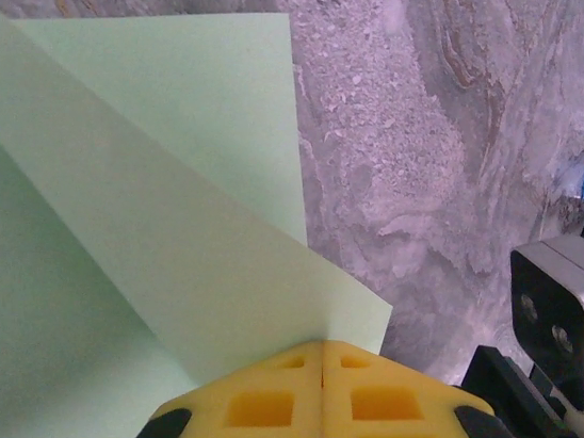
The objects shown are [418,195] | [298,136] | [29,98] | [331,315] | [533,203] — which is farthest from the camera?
[533,203]

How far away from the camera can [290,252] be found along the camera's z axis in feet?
0.253

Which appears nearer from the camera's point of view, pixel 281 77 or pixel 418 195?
pixel 281 77

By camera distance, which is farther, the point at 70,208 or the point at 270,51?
the point at 270,51

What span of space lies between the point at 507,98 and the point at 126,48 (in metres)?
0.189

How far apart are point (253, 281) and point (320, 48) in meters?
0.072

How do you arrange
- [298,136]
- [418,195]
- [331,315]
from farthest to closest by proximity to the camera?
[418,195], [298,136], [331,315]

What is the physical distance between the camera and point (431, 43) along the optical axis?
0.489ft

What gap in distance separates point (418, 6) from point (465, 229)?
108mm

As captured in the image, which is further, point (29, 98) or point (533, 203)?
point (533, 203)

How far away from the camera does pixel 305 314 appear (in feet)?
0.274

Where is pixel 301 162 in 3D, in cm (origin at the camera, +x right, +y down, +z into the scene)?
(0.3, -1.6, 11.9)

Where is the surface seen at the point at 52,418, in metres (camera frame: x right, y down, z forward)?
(-0.047, 0.039, 0.085)

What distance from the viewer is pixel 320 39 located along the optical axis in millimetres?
114

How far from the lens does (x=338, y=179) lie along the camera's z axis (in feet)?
0.432

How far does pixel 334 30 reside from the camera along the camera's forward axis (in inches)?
4.59

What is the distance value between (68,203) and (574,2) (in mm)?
299

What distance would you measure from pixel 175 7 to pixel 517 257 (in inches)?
4.95

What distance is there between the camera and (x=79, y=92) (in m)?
0.065

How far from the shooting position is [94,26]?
0.252 feet

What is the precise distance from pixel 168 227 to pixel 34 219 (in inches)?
0.98

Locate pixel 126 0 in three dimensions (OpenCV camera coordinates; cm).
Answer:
(-3.2, -4.2, 8.0)

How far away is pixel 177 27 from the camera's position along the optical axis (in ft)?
0.283
